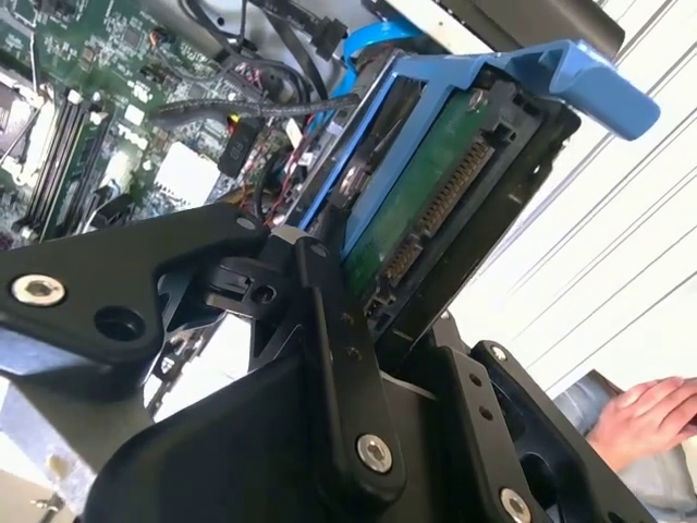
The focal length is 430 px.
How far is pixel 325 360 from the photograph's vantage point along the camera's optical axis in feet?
0.261

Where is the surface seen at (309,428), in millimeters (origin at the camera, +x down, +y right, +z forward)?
(28, -6, 73)

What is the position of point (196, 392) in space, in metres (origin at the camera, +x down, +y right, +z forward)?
(0.090, -0.102, 0.291)

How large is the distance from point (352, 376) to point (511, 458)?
0.109 ft

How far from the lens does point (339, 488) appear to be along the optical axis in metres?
0.061

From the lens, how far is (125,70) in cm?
33.7

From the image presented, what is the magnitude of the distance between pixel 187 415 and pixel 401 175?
83 mm

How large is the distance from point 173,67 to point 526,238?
33.1cm

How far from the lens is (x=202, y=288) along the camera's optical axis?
0.103m

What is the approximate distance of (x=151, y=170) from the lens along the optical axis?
37.3cm

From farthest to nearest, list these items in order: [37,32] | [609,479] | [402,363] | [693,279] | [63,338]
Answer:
1. [693,279]
2. [37,32]
3. [402,363]
4. [609,479]
5. [63,338]

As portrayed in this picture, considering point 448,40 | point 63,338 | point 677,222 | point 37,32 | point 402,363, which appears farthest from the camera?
point 677,222

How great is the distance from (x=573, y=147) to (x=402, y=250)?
313 mm

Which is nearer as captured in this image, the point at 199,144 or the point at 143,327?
the point at 143,327

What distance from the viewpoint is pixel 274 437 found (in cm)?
7.0

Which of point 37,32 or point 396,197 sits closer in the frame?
point 396,197

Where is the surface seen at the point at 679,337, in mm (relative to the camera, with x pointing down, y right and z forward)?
(82, 350, 449)

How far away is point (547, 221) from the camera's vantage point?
15.07 inches

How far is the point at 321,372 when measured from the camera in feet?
0.254

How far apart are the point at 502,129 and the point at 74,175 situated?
38.2cm

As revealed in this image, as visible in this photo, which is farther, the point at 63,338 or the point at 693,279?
the point at 693,279

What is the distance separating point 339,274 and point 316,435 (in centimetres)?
4.7

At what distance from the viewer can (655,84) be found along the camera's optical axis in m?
0.324
